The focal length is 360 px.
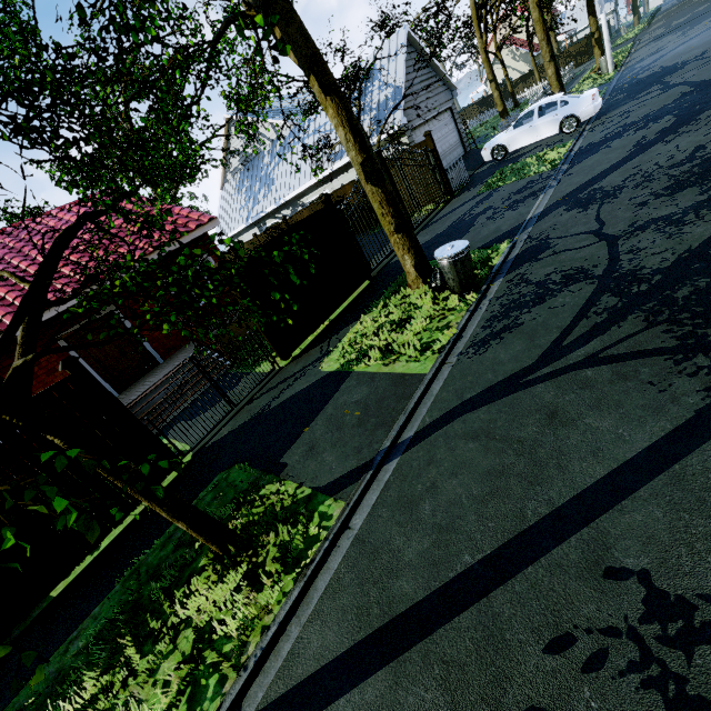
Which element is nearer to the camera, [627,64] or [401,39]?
[401,39]

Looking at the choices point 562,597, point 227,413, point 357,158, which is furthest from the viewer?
point 227,413

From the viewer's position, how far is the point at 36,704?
3836 millimetres

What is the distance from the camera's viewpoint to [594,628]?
7.36 ft

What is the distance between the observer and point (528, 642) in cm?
235

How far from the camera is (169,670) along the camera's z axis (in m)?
3.45

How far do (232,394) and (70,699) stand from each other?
17.7ft

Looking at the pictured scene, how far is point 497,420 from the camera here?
4.02 m

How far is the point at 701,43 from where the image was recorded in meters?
15.8

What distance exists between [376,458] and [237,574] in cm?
196

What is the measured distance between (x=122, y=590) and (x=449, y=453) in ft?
15.1

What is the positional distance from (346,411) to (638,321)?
13.0ft

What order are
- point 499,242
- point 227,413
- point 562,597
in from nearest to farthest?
point 562,597 → point 227,413 → point 499,242

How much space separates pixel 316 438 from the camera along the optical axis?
17.7 feet

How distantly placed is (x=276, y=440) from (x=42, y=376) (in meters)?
8.04

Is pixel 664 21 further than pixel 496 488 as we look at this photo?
Yes

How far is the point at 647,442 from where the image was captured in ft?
9.87

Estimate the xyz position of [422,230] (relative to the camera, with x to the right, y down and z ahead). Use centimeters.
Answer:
(239, -444, 1262)

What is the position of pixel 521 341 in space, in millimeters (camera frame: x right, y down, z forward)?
(2318, -194, 4961)

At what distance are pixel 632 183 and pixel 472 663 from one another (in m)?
9.03

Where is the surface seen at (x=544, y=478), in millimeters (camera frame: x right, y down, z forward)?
(1704, 1104, 3197)

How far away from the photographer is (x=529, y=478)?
129 inches

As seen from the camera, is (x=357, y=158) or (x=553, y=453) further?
(x=357, y=158)
